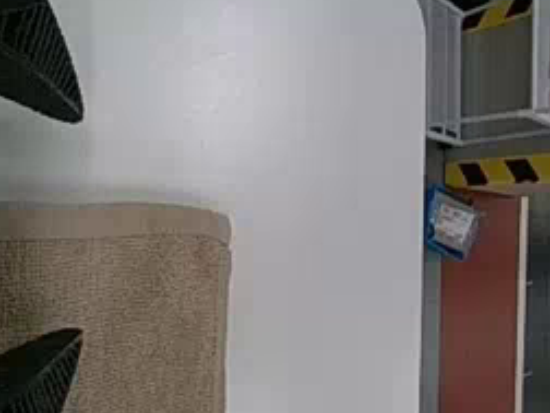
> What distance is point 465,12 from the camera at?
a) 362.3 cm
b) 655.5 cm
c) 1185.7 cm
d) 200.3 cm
d
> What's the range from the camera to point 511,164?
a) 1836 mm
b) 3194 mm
a
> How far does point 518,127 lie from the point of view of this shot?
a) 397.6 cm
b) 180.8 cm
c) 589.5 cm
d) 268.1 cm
b
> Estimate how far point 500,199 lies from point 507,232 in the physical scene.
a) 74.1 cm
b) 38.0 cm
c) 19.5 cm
c
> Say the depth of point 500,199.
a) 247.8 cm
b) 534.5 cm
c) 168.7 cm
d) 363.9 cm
a
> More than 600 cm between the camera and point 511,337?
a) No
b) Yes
a
